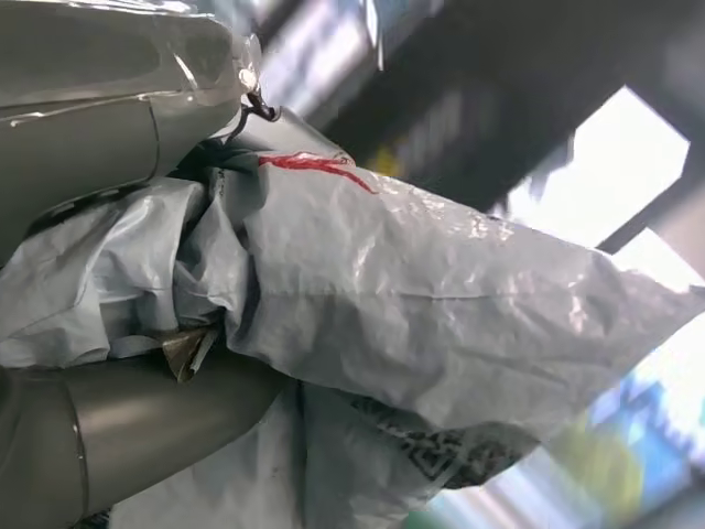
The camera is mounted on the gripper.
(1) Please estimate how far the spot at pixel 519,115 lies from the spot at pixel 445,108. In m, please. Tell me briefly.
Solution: About 0.049 m apart.
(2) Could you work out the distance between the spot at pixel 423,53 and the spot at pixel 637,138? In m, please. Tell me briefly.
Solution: My estimate is 0.152 m.
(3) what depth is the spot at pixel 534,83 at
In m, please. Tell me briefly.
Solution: It's 0.329 m away.
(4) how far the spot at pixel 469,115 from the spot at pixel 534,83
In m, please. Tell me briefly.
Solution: Roughly 0.045 m.
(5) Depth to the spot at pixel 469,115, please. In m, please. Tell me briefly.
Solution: I'd estimate 0.339 m.
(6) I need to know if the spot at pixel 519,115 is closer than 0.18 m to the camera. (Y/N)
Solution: N
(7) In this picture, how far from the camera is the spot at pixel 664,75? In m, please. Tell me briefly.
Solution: 0.315 m.
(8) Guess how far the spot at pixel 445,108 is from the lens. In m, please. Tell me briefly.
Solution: Around 0.343 m.
